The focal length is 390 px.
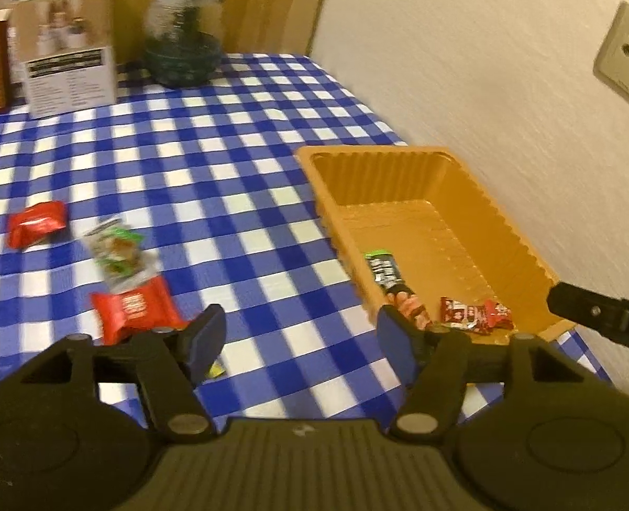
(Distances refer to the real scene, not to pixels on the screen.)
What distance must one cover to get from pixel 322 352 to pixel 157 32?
47.8 centimetres

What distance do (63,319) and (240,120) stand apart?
35.6 centimetres

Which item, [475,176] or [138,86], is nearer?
[475,176]

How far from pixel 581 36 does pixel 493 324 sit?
0.318 meters

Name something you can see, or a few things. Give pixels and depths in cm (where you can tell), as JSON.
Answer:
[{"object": "dark green glass jar", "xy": [181, 35]}, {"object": "white box", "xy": [66, 43], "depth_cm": 37.1}, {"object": "red candy", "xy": [36, 224], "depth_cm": 30.1}, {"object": "red packet", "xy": [132, 308], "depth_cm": 27.2}, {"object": "clear green-printed packet", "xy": [119, 253]}, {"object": "orange plastic tray", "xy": [517, 242], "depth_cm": 37.7}]

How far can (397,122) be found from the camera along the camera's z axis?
580 millimetres

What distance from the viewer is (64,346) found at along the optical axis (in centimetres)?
8.0

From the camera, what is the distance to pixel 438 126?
514 mm

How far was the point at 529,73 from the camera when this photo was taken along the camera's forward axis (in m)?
0.367

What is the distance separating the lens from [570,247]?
38.3 centimetres

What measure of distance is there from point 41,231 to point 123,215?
0.087 metres

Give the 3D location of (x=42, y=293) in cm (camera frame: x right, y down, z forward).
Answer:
(-23.7, 4.0, 28.2)

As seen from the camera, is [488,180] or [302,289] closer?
[302,289]

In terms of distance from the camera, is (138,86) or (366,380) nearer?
(366,380)

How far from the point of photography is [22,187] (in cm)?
34.7

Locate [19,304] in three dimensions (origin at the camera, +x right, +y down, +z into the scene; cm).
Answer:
(-25.4, 5.0, 26.7)

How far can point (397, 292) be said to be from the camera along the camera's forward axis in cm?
33.7

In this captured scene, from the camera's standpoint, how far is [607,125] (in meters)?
0.305
